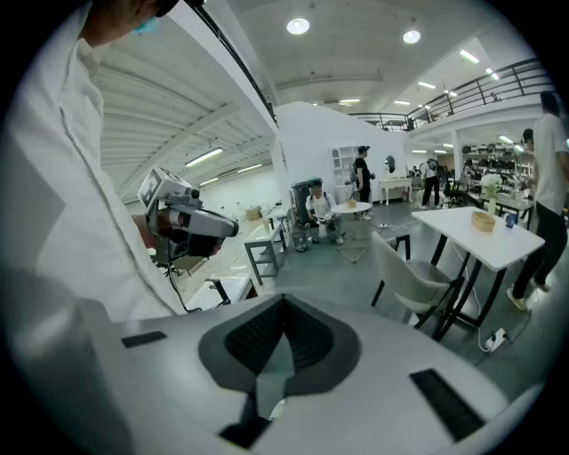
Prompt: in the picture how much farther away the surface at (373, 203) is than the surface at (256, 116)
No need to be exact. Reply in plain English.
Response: Taking the surface at (256, 116) as the reference, the surface at (373, 203) is farther away by 5 feet.

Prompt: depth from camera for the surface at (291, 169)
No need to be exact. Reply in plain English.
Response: The camera depth at the surface at (291, 169) is 12 feet.

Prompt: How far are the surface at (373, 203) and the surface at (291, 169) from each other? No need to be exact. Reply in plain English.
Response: The distance from the surface at (373, 203) to the surface at (291, 169) is 8 feet.

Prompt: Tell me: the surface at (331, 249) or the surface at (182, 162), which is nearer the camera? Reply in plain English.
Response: Comparing the surface at (331, 249) and the surface at (182, 162), the smaller distance from the camera belongs to the surface at (331, 249).

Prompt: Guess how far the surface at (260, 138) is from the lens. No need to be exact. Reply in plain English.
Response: From where the picture was taken, the surface at (260, 138) is about 10 feet away.

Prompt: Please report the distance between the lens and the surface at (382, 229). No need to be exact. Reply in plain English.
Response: The distance from the camera to the surface at (382, 229) is 7 feet.

